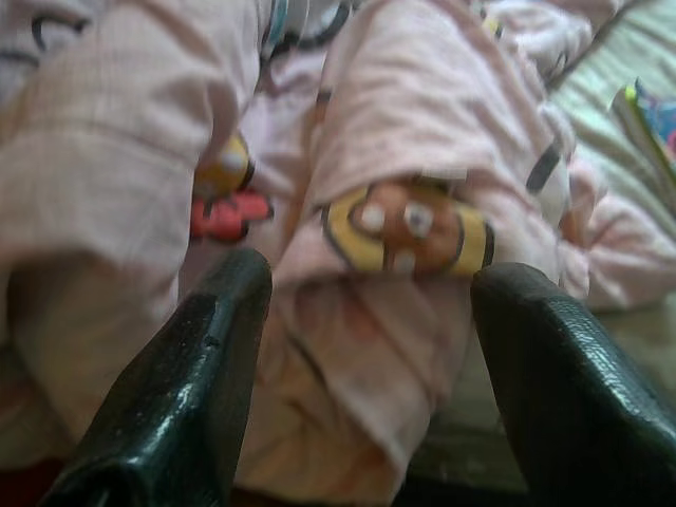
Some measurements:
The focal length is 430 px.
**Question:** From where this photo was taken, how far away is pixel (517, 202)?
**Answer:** Looks like 21.1 centimetres.

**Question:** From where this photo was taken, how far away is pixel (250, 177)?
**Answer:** Looks like 26.0 centimetres.

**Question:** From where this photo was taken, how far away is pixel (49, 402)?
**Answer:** Looks like 22.3 centimetres.

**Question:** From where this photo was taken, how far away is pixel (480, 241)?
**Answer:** Looks like 18.7 centimetres.

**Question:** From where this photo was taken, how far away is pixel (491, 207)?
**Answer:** Looks like 19.6 centimetres.

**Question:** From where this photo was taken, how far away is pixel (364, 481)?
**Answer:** Looks like 23.9 centimetres.

